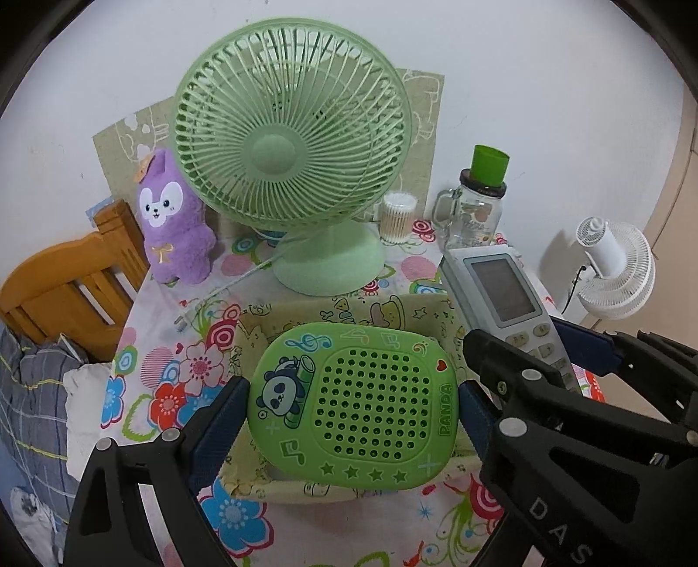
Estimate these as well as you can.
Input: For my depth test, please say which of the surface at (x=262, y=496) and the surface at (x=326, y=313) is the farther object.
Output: surface at (x=326, y=313)
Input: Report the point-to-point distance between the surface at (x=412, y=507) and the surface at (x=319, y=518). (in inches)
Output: 3.5
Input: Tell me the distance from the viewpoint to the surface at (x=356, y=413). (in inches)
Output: 4.1
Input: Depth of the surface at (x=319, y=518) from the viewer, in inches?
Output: 7.5
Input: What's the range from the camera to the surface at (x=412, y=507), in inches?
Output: 7.7
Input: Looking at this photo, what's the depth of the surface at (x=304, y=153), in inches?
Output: 6.9
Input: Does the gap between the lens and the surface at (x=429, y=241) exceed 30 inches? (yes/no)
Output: no
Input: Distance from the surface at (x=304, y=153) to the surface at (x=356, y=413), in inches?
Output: 7.0
